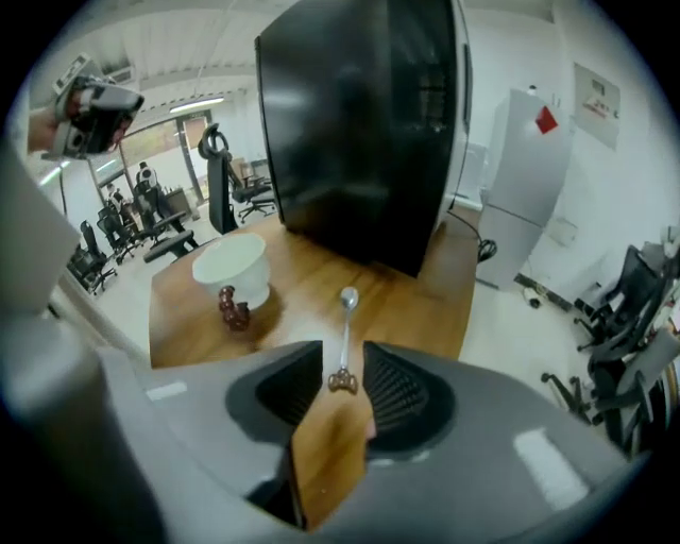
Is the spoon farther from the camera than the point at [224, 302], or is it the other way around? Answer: The spoon
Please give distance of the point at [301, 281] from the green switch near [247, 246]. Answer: Not in view
